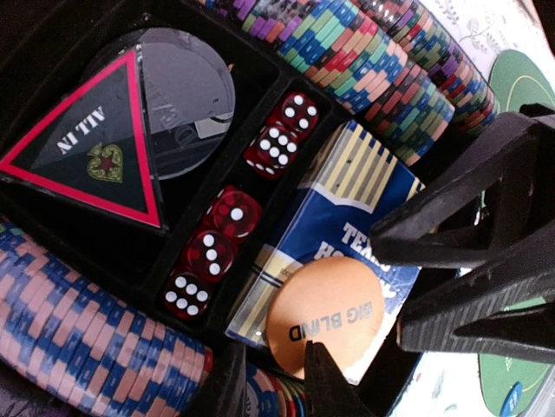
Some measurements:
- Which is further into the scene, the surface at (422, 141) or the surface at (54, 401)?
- The surface at (422, 141) is more distant.
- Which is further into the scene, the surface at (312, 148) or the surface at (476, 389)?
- The surface at (476, 389) is more distant.
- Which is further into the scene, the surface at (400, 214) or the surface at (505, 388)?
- The surface at (505, 388) is more distant.
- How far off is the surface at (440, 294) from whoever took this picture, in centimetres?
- Somewhere near 6.4 cm.
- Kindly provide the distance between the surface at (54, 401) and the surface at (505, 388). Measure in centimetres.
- roughly 36.6 cm
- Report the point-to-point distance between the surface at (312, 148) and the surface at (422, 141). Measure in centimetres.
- Somewhere around 4.9 cm.
